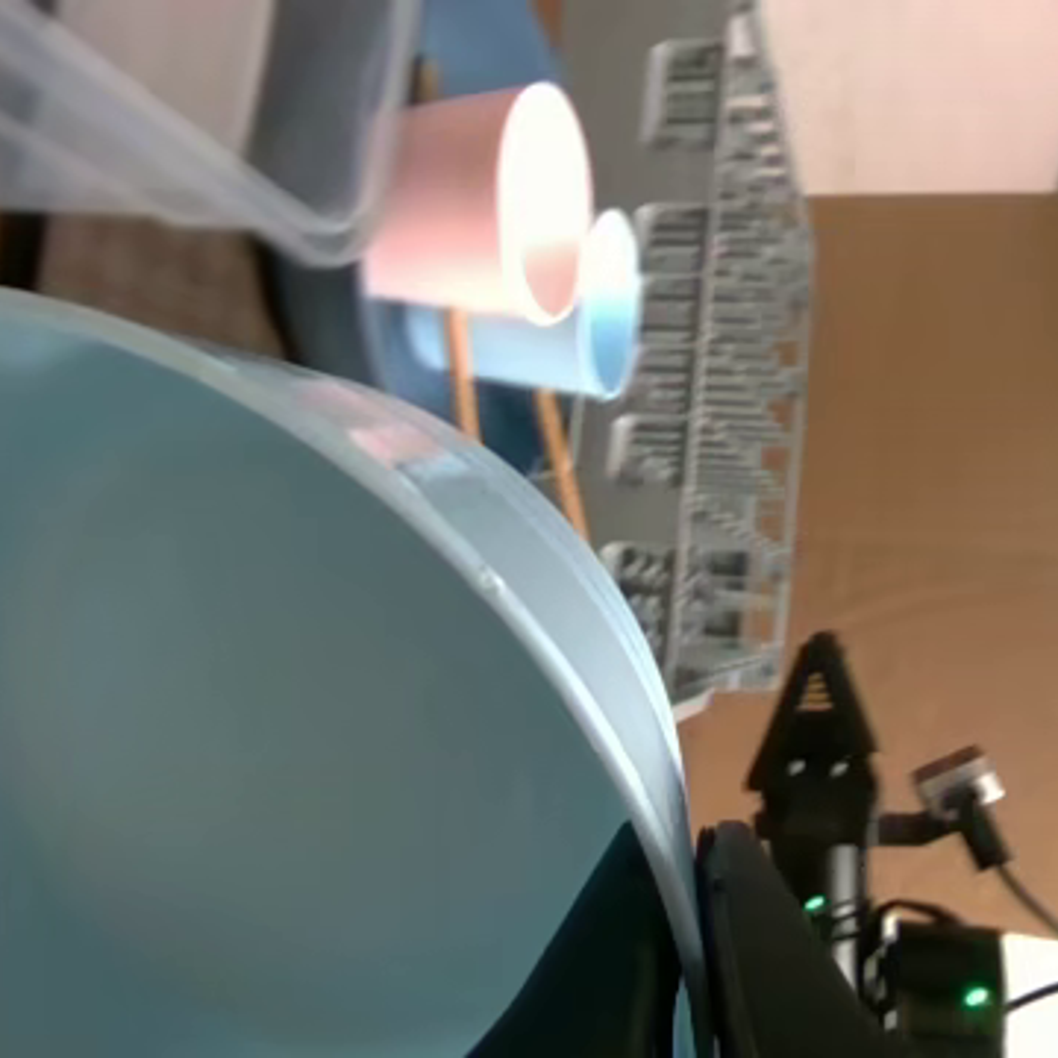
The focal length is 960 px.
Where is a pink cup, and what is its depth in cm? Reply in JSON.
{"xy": [474, 248], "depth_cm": 29.5}
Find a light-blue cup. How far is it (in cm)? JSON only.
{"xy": [201, 724], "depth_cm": 13.4}
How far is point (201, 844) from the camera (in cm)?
13.8
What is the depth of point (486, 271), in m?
0.30
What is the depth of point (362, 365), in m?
0.30
